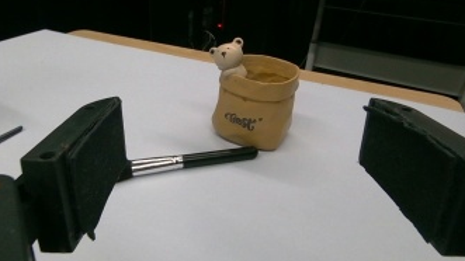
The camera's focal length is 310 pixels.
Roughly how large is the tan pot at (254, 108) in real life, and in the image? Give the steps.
Actual size ≈ 10.0 cm
Opposite edges: (246, 145), (264, 54)
Size in pixels = sqrt((264 - 246)^2 + (145 - 54)^2) = 93 px
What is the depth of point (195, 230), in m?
0.227
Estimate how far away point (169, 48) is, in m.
0.653
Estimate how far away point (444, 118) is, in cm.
38.9
